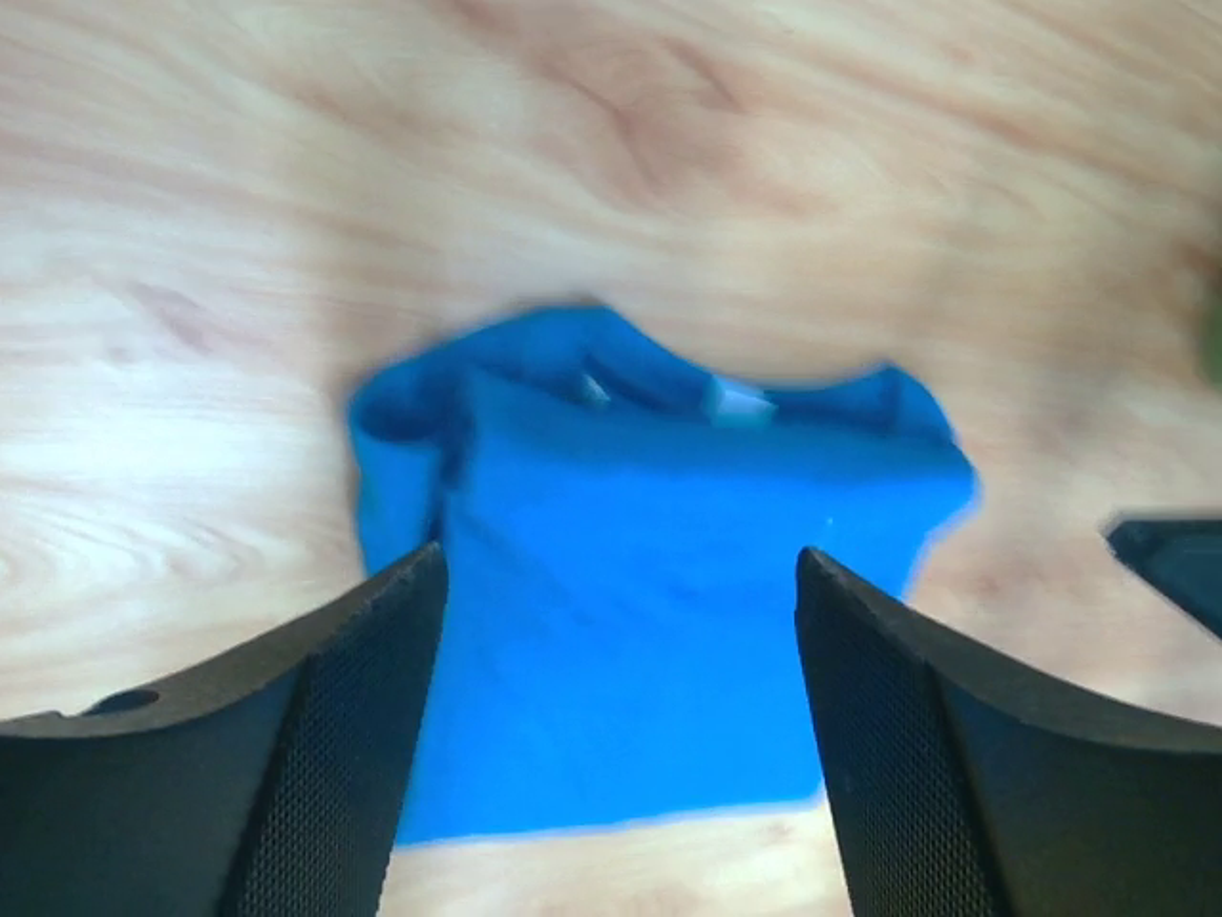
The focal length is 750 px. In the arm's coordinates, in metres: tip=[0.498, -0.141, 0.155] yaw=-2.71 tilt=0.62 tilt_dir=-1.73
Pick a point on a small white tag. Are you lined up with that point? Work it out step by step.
Small white tag: pixel (736, 402)
Where the gripper would land if lowered vertically: (504, 426)
Gap right in the picture ≈ 0.100 m
Gap up in the picture ≈ -0.008 m (measured in the arm's xy plane; from this camera angle, the point appears above the landing spot)
Picture right, in the arm's axes = (cos(yaw), sin(yaw)) = (cos(-2.71), sin(-2.71)) = (-0.908, -0.418)
Picture up, in the arm's axes = (-sin(yaw), cos(yaw)) = (0.418, -0.908)
Move = gap right × picture right + gap up × picture up = 0.100 × (-0.908, -0.418) + (-0.008) × (0.418, -0.908) = (-0.094, -0.035) m
Goal = tip + move = (0.498, -0.141) + (-0.094, -0.035) = (0.404, -0.176) m
Length of the move = √((-0.094)² + (-0.035)²) = 0.100 m
Lined up (within 0.02 m)? 0.100 ≥ 0.02, so no
